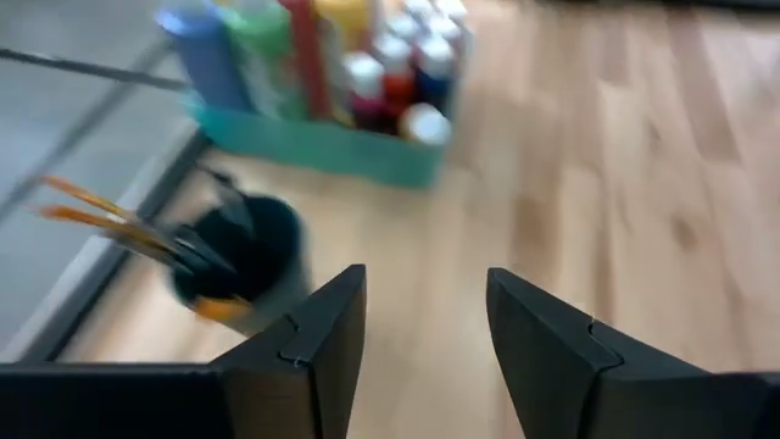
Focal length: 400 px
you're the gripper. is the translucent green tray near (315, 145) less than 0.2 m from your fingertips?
No.
